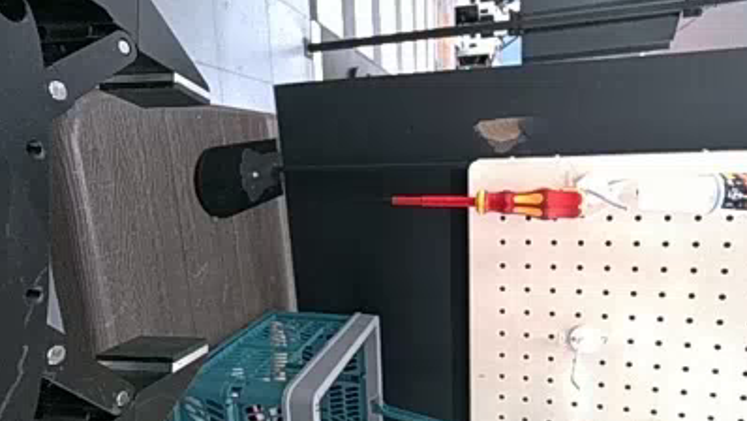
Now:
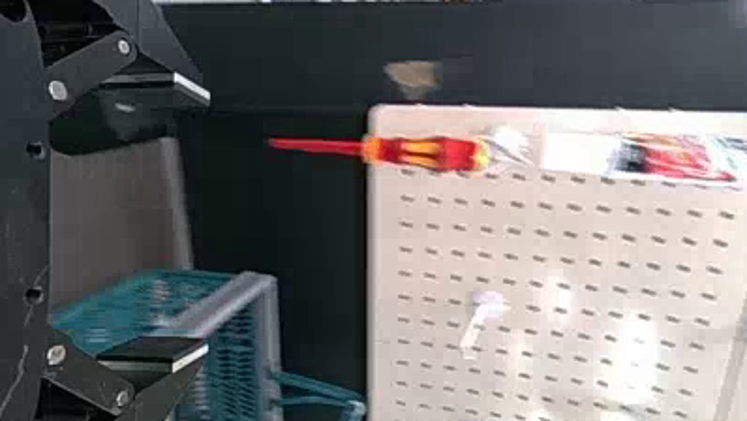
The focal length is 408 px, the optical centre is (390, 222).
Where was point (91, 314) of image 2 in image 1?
[233, 354]
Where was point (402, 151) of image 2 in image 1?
[508, 202]
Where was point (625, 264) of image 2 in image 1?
[724, 296]
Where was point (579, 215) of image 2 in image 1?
[673, 251]
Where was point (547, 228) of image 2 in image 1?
[641, 265]
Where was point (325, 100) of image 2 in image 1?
[421, 156]
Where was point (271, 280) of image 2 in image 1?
[375, 320]
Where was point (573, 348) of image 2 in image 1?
[673, 381]
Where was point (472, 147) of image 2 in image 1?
[577, 197]
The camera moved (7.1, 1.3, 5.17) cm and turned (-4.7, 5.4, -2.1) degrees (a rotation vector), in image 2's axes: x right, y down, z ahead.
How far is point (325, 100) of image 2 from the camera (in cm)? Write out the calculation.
Same point in image 1: (421, 156)
Lens distortion: small
With the camera's turn undone = (421, 156) rotated by (4.7, -5.4, 2.1) degrees = (386, 122)
Disparity in x = 386 − 325 = 61 px
Pixels from centre = 386 − 390 = -4 px
Depth = (focal length × move right − pixels from centre × move ahead) / disparity = (408 × 7.1 − (-4) × 5.17) / 61 = (2896.8 − (-20.68)) / 61 = 2917.48 / 61 = 47.8 cm
